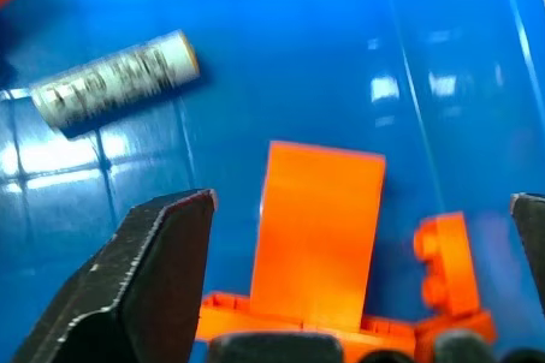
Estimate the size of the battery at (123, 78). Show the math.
Physical size ≈ 4.8 cm
Edge pixels: (37, 110), (194, 53)
Apparent size = sqrt((194 - 37)^2 + (110 - 53)^2) = 167 px
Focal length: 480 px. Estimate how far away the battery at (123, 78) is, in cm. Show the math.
Distance from the camera = focal length * physical size / apparent size = 480 * 4.8 / 167 = 13.8 cm
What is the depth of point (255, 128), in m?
0.16
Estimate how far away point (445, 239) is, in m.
0.14
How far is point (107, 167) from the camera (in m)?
0.15
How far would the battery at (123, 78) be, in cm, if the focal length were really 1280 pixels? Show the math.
Distance from the camera = focal length * physical size / apparent size = 1280 * 4.8 / 167 = 36.8 cm
